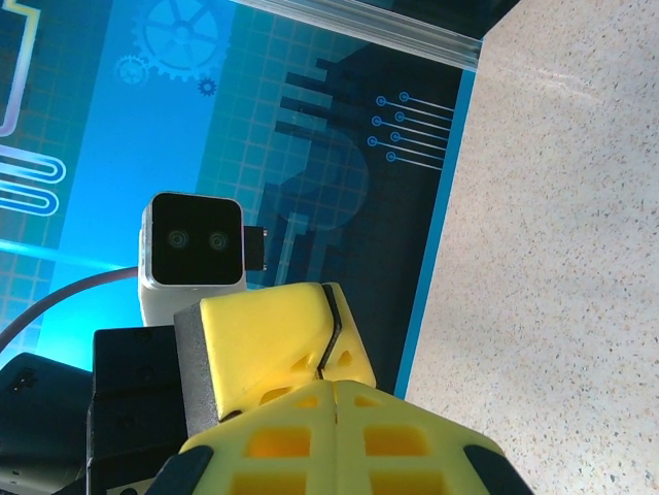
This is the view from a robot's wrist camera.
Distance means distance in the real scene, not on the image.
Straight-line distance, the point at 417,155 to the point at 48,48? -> around 63.3 cm
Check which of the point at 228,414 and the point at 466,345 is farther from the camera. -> the point at 466,345
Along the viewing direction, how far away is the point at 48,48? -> around 64.1 cm
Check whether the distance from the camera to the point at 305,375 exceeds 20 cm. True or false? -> false
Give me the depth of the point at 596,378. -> around 30.1 cm
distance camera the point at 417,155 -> around 72.6 cm
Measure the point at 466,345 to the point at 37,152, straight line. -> around 71.2 cm
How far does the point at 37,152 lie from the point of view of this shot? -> around 64.1 cm
